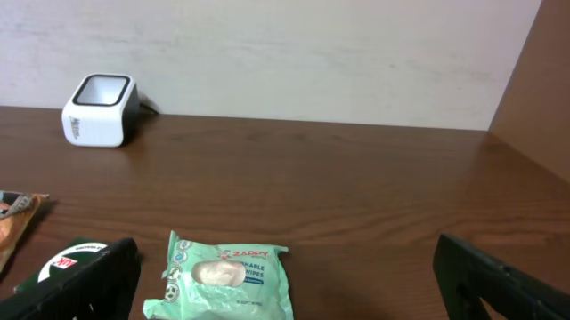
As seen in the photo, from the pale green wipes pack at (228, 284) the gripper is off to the right.
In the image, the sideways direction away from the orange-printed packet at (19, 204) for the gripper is right.
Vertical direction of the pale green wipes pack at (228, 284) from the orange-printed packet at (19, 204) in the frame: down
